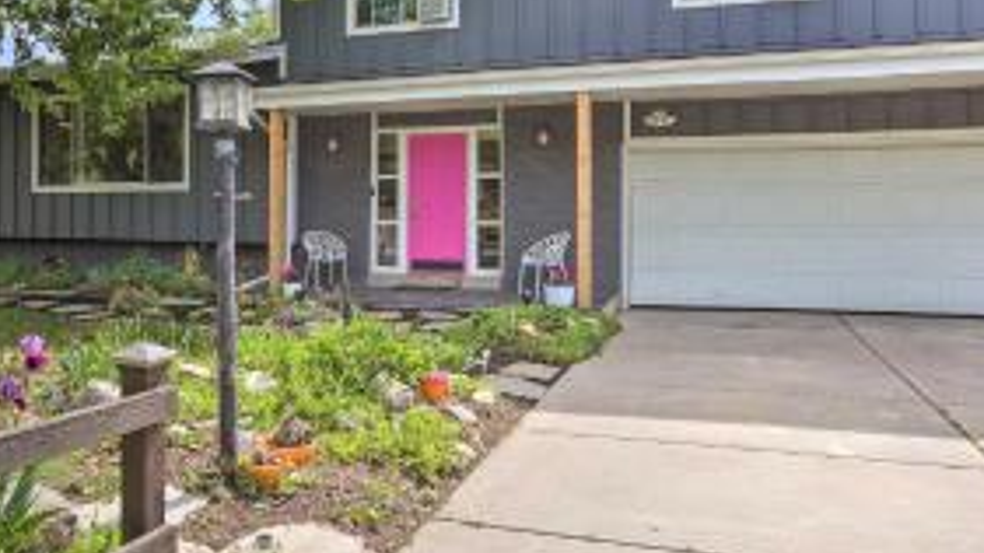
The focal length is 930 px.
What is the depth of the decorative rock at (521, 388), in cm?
619.9
